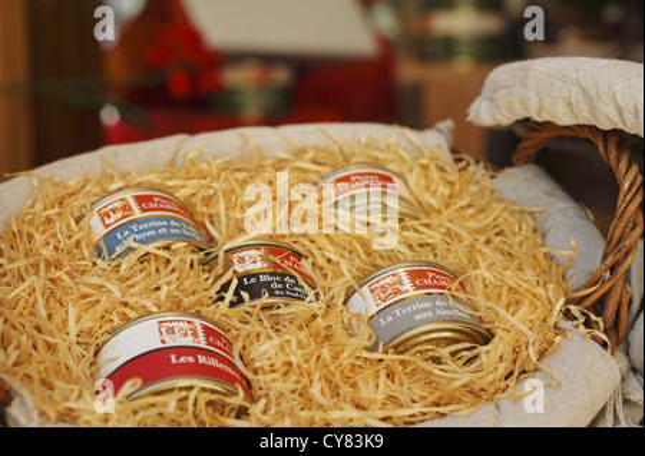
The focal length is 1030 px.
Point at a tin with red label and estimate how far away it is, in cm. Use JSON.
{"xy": [171, 356], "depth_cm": 51.8}
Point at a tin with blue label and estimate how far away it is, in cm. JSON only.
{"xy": [141, 221], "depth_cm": 61.4}
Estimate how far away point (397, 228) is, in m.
0.662
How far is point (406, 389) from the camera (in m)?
0.545
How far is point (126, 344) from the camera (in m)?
0.532
